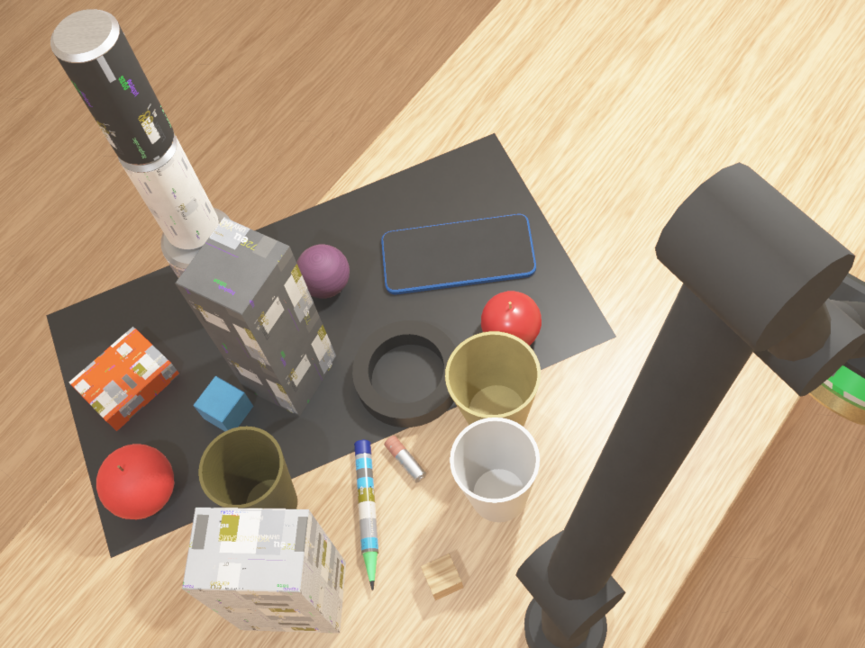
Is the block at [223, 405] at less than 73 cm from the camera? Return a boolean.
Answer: False
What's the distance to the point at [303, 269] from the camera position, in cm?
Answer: Approx. 101 cm
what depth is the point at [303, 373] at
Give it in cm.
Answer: Approx. 95 cm
